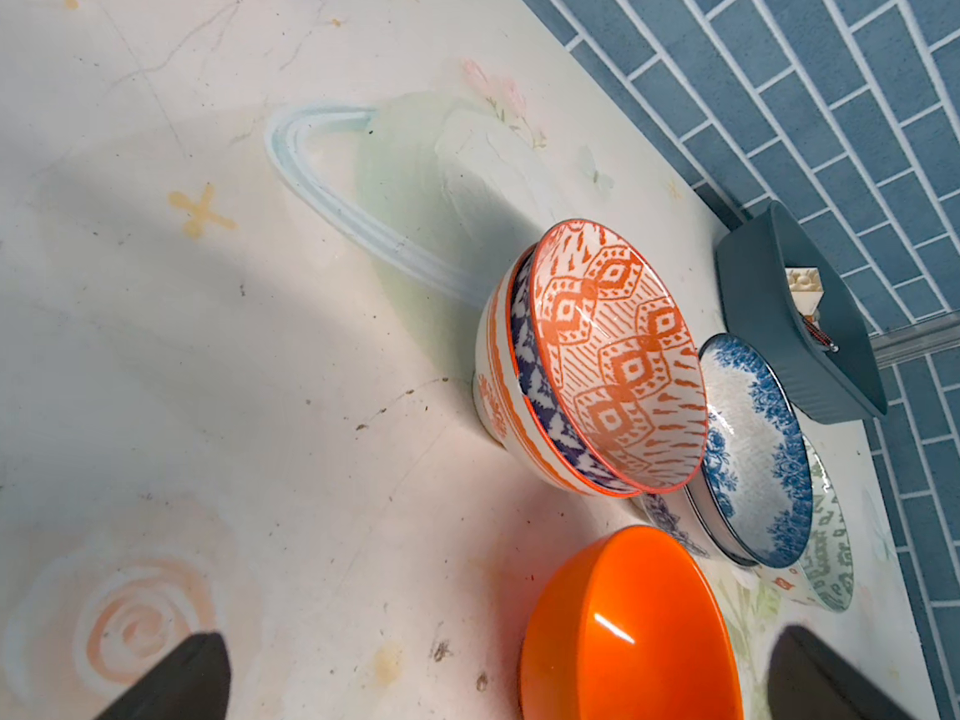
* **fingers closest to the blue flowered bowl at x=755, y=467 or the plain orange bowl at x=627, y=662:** the plain orange bowl
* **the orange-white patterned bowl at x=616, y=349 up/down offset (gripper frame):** down 6.0 cm
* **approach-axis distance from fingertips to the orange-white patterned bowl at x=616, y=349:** 19.6 cm
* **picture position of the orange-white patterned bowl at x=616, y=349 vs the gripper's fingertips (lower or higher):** higher
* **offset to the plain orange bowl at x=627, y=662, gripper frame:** right 6.2 cm, down 16.9 cm and forward 10.7 cm
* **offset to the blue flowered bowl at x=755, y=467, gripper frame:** right 15.8 cm, down 14.1 cm and forward 20.3 cm
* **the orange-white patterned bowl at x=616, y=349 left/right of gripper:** right
